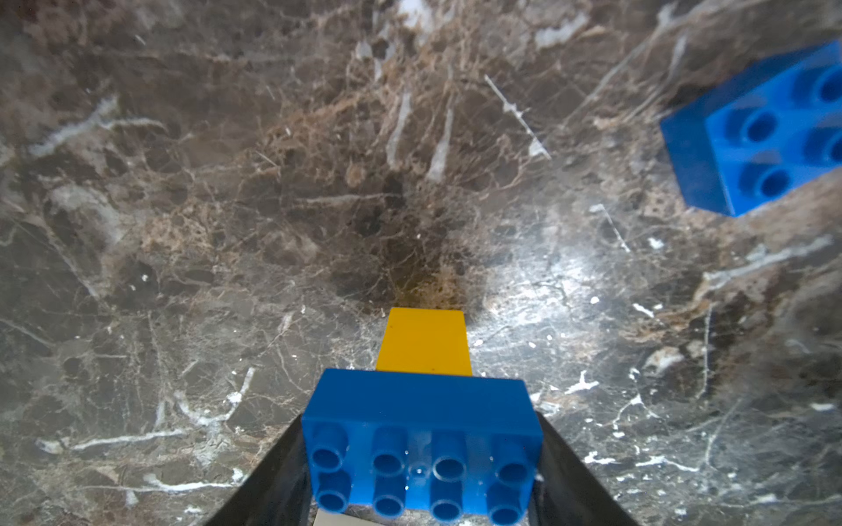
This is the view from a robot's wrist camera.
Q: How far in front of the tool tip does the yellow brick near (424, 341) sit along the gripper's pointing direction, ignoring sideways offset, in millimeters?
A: 23 mm
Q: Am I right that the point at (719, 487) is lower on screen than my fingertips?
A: yes
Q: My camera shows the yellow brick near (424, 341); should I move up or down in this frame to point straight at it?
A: up
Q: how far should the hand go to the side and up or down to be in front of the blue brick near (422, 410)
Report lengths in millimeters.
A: right 1 mm and up 18 mm
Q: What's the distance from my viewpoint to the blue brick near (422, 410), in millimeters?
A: 80 mm
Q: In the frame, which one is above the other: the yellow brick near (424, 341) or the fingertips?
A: the yellow brick near (424, 341)
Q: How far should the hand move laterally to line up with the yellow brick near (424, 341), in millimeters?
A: right 2 mm
